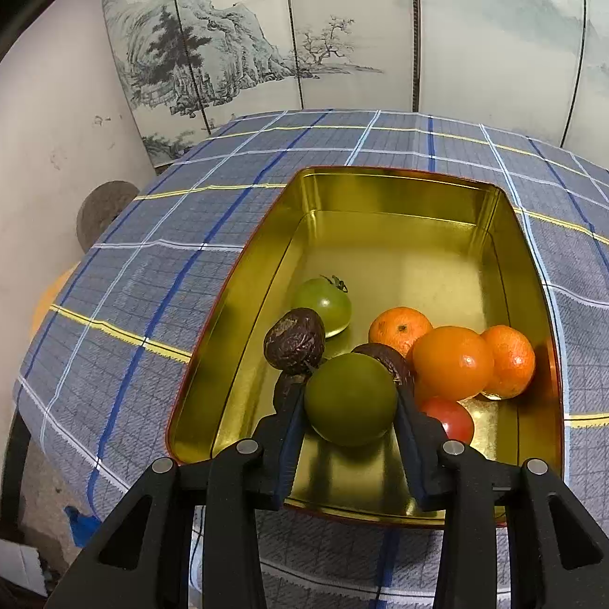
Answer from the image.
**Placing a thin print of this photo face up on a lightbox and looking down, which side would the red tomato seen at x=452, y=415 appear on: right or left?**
Right.

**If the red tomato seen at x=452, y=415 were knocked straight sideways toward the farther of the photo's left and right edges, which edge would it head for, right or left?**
Left.

